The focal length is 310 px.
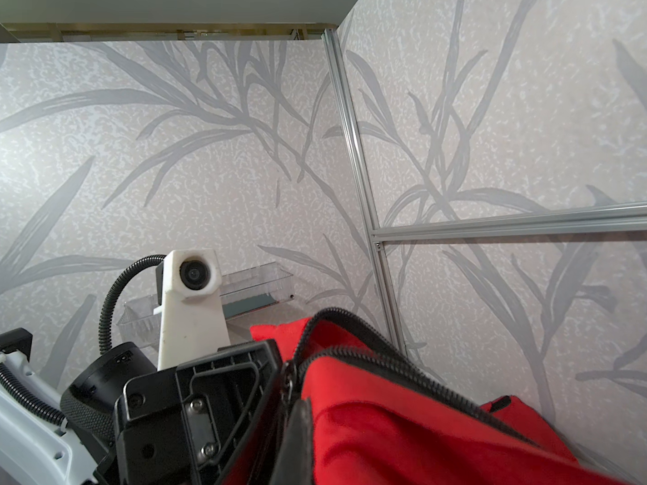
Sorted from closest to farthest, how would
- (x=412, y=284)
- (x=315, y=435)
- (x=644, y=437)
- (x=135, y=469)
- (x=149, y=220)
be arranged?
(x=315, y=435) < (x=135, y=469) < (x=644, y=437) < (x=149, y=220) < (x=412, y=284)

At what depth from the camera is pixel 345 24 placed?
82.5 centimetres

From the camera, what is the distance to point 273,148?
80.3 centimetres

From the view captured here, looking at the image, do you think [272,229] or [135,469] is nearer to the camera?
[135,469]

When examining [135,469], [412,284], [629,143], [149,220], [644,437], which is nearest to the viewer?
[135,469]

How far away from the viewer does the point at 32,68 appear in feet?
1.941

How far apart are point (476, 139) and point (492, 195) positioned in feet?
0.338

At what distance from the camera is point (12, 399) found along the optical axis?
10.55 inches

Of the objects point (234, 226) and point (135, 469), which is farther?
point (234, 226)

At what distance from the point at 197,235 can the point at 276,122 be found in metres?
0.341

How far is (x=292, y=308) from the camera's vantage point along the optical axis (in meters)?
0.818

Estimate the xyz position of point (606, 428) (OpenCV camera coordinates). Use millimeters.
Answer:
(453, 279, 512)

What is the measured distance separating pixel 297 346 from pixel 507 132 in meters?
0.564

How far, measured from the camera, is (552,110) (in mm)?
472

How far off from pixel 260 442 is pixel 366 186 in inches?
31.57

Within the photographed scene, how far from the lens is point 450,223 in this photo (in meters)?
0.640

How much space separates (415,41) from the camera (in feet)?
2.119

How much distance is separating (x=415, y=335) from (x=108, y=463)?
78.7 centimetres

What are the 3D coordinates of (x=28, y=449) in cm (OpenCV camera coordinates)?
(-24.4, 16.0, 24.3)

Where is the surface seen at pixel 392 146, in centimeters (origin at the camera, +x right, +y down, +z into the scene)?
(17.1, -22.6, 77.9)

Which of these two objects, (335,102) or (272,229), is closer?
(272,229)

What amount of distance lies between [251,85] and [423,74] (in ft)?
1.383

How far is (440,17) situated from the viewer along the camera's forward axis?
23.09 inches
